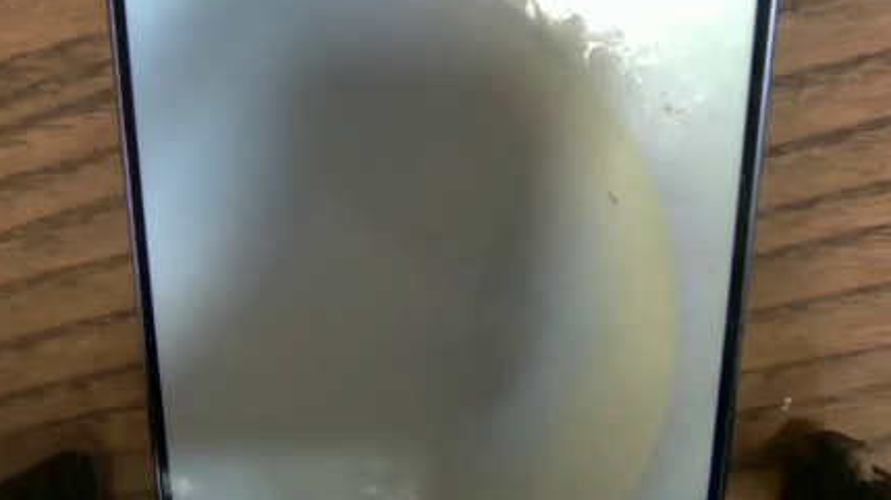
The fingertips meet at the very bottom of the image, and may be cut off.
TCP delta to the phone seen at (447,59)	right by 0 cm; up by 6 cm; forward by 1 cm
